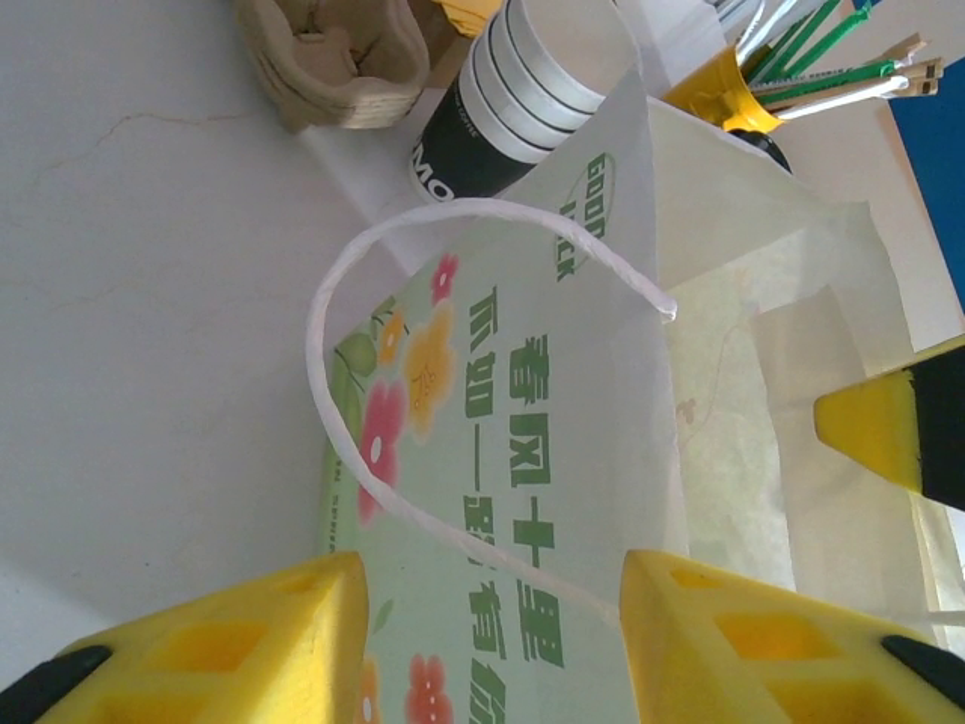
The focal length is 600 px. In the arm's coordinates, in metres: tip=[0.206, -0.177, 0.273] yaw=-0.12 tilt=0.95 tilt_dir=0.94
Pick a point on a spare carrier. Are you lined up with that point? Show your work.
Spare carrier: at (340, 61)
Where the gripper would land if it went straight down: (205, 579)
Error right in the image ~ 0.032 m
Error up in the image ~ 0.321 m
Image right, in the arm's axes = (cos(yaw), sin(yaw)) = (cos(-0.12), sin(-0.12)) = (0.993, -0.120)
Image up, in the arm's axes = (-sin(yaw), cos(yaw)) = (0.120, 0.993)
Move = error right * image right + error up * image up = 0.032 * (0.993, -0.120) + 0.321 * (0.120, 0.993) = (0.070, 0.315) m
Target = tip + move = (0.206, -0.177) + (0.070, 0.315) = (0.276, 0.138) m
Length of the move = sqrt(0.070**2 + 0.315**2) = 0.323 m
Lined up (within 0.02 m)? 0.323 >= 0.02, so no
